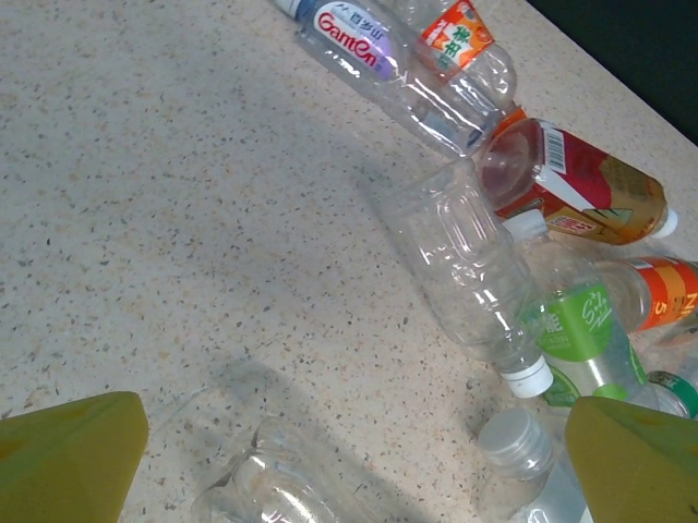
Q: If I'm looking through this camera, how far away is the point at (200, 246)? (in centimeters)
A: It's 25.1 centimeters away.
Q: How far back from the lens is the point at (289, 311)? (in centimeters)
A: About 26.0 centimeters.
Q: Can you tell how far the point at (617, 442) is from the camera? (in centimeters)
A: 7.5 centimeters, roughly.
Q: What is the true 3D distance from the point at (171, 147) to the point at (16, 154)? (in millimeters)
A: Around 79 millimeters.
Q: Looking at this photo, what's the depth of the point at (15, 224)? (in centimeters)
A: Around 21.7 centimeters.
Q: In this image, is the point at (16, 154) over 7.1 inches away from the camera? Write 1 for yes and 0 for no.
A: 1
